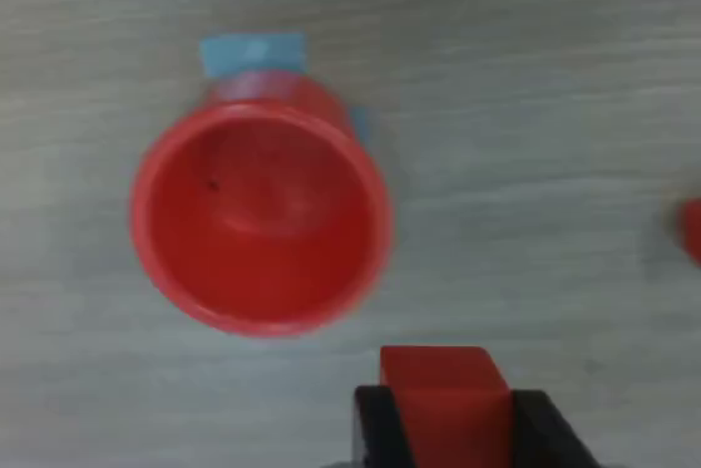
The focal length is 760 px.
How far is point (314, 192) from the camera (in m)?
0.340
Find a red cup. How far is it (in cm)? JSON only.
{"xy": [262, 211], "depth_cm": 34.1}
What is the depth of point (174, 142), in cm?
26.1
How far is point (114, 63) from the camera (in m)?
0.330
